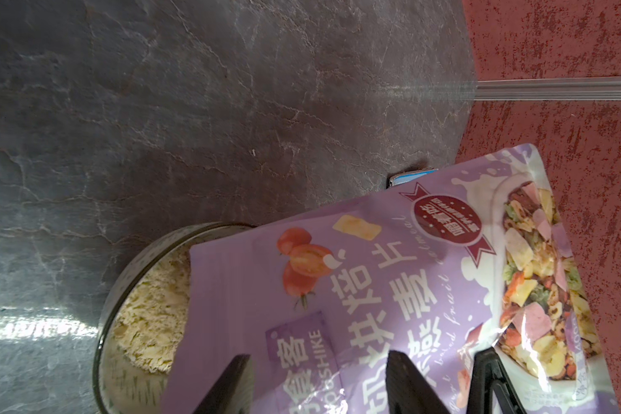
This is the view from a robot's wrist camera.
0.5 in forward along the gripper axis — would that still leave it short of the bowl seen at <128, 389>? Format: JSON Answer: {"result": true}
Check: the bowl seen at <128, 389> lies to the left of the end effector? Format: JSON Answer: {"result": true}
